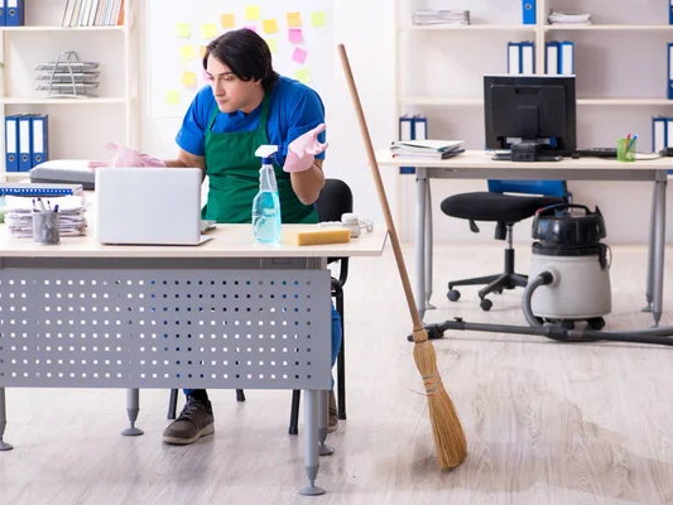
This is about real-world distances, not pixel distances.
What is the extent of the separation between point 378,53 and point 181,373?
594cm

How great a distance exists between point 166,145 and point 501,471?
241 inches

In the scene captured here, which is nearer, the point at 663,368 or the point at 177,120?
the point at 663,368

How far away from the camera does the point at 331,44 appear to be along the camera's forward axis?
10197 mm

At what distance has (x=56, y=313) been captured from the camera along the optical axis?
4.58 meters

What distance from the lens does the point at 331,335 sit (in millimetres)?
4515

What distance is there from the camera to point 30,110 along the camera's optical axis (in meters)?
10.6

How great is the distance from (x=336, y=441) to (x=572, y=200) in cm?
538

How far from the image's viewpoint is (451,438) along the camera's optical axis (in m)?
4.74

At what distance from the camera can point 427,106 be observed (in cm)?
1034

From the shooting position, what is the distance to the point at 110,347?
4.56 metres

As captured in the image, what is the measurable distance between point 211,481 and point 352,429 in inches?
29.2

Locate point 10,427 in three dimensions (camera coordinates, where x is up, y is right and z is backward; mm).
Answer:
(-516, -961, -5336)

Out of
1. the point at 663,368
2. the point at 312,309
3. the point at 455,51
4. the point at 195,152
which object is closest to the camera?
the point at 312,309

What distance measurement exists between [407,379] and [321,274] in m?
1.75

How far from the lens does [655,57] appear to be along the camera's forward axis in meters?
10.1

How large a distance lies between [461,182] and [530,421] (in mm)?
5140

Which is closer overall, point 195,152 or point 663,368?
point 195,152

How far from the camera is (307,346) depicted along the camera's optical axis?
14.7ft

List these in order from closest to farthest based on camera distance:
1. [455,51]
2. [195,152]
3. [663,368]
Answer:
[195,152]
[663,368]
[455,51]

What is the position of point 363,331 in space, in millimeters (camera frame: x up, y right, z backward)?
(-315, 106, -7215)

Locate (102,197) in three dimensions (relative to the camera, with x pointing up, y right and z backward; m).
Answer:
(0.13, -0.56, -4.33)

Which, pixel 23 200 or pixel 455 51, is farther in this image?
pixel 455 51
